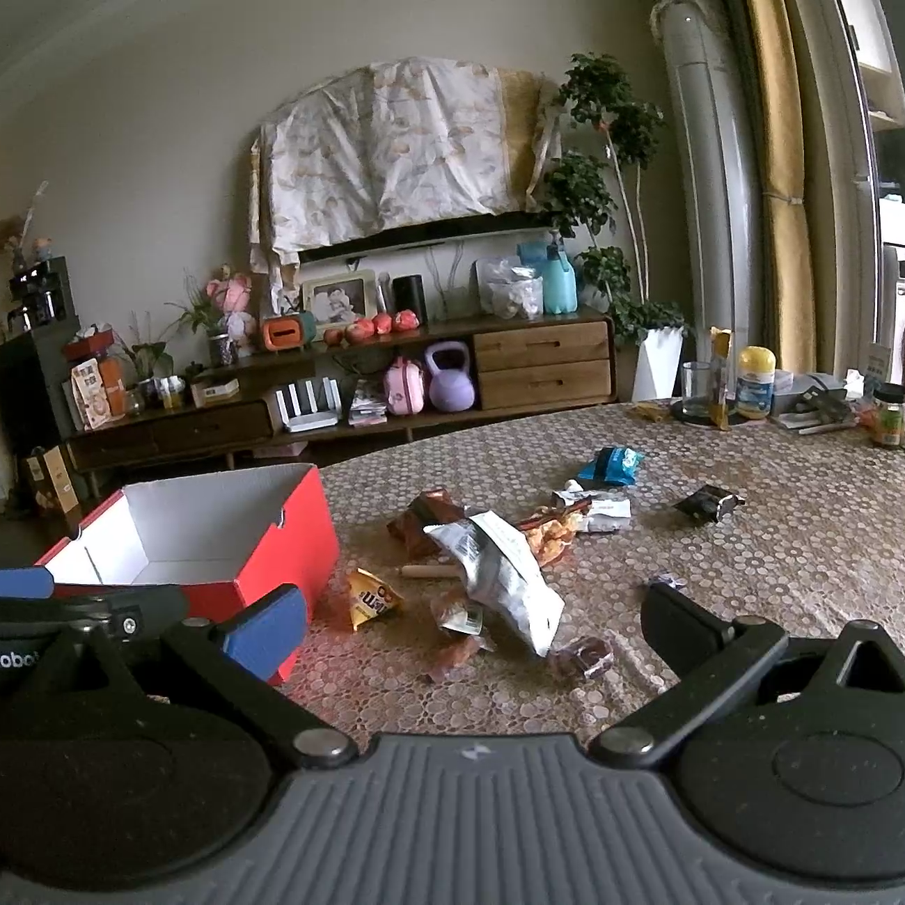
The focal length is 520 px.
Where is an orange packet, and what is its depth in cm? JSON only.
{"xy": [374, 596], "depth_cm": 44.2}
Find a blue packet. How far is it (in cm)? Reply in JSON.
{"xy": [612, 466], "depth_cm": 61.7}
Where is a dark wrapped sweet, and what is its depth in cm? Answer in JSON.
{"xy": [709, 502], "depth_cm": 50.9}
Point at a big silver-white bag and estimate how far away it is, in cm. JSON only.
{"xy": [505, 563], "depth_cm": 39.7}
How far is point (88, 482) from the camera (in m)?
2.13
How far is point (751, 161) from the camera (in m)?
1.49
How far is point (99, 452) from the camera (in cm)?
203.4
